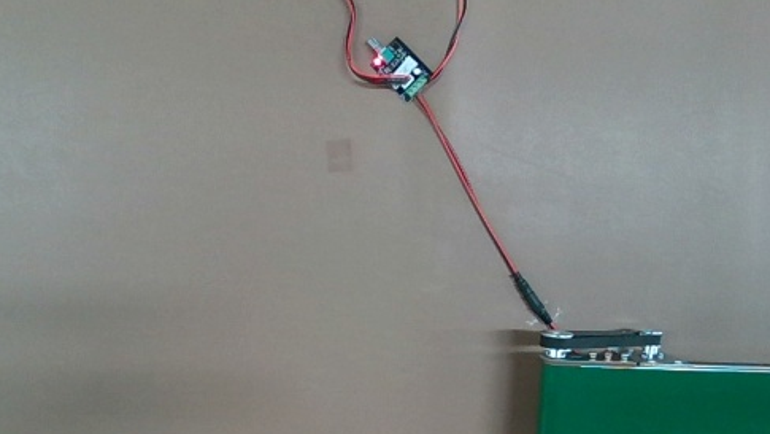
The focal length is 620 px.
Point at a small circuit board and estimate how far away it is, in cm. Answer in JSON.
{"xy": [396, 59], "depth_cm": 55.6}
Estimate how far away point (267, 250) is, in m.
0.583
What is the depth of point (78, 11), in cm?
55.1
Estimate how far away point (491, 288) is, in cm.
59.4
